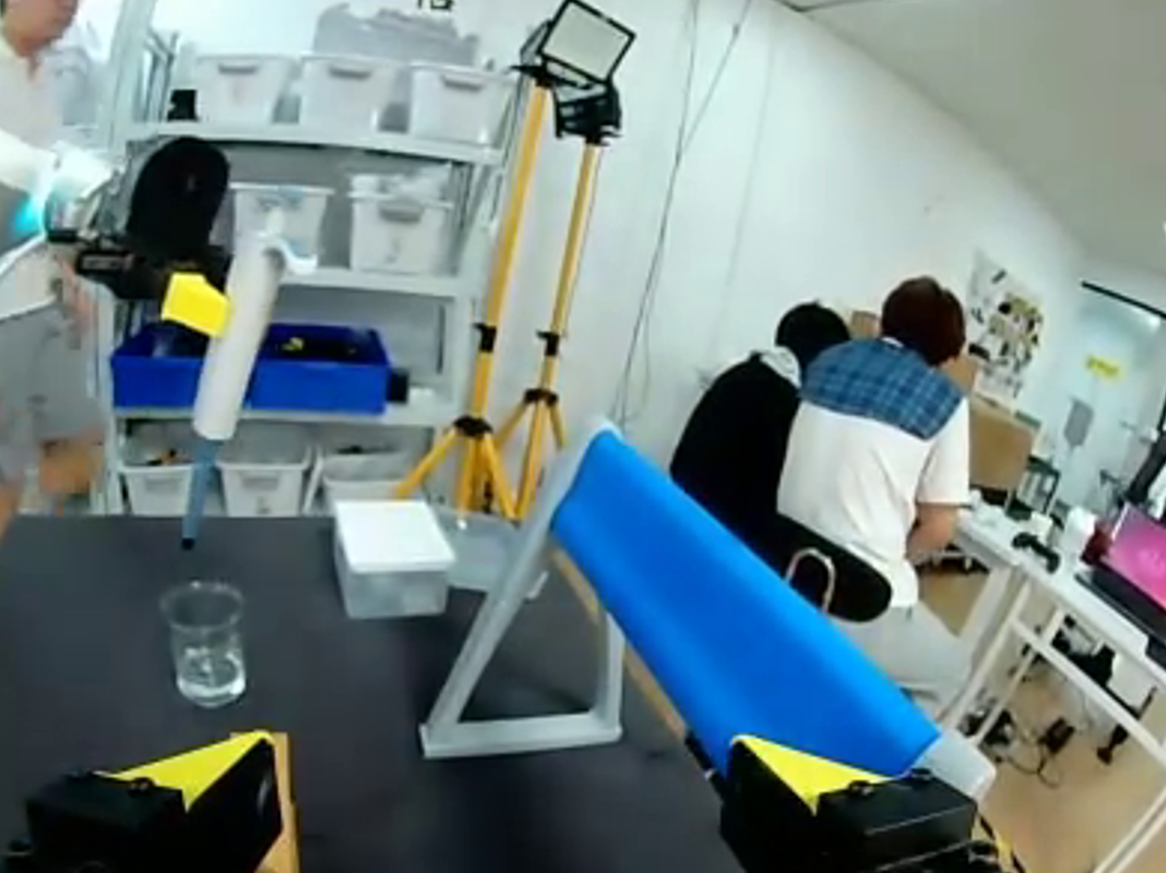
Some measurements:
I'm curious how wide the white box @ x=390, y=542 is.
~4.4 in
